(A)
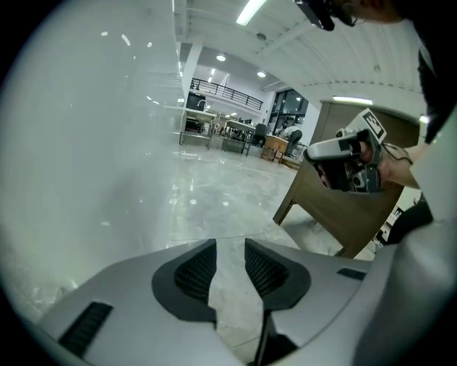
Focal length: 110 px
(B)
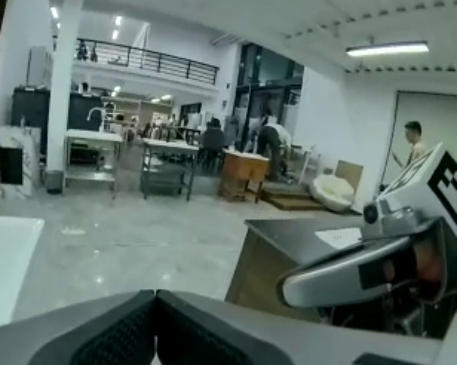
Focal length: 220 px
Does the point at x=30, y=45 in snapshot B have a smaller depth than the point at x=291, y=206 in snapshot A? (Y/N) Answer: N.
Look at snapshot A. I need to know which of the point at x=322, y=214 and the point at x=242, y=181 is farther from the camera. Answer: The point at x=242, y=181.
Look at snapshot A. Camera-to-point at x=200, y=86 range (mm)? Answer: 6085 mm.
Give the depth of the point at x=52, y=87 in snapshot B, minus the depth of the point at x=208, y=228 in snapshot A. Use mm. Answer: 1525 mm.
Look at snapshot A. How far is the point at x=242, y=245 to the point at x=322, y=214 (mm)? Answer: 403 mm.
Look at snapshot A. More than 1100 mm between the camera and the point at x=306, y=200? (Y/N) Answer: N.
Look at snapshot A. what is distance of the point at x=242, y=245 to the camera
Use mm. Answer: 467 mm.
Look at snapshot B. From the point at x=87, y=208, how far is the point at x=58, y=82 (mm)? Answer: 1646 mm.
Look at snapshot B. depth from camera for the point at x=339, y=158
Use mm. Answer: 5144 mm.
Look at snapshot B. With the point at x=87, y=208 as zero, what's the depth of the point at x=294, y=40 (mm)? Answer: 1611 mm.
